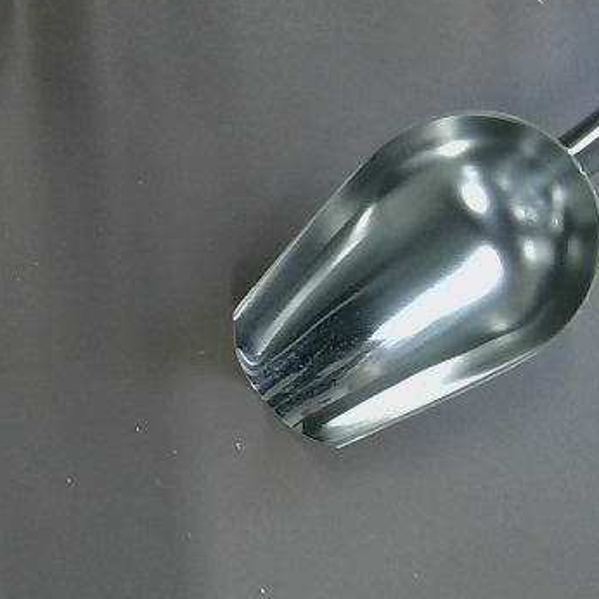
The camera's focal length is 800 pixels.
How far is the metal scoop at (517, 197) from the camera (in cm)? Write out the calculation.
Actual size ≈ 8.3 cm
Edges: (478, 113), (574, 317)
Size in pixels = √((574 - 478)² + (317 - 113)²) = 225 px
Depth = focal length × actual size / size in pixels = 800 × 8.3 / 225 = 29.5 cm
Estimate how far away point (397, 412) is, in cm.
31.5
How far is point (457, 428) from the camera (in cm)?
33.7
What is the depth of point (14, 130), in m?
0.350
